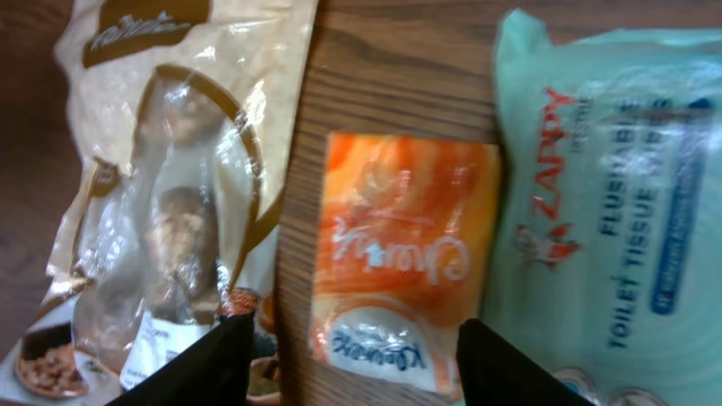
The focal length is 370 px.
Would the centre of the photo get closer to the beige PanTree pouch if the beige PanTree pouch were nudged slightly rightward?
yes
If the gripper drifted off the beige PanTree pouch and ended up over the packet @ (412, 190), which way did it drift, left or right?
right
If the robot must leave behind whichever item appears nearer the bottom of the photo, which of the beige PanTree pouch or the packet @ (412, 190) does it take?
the beige PanTree pouch
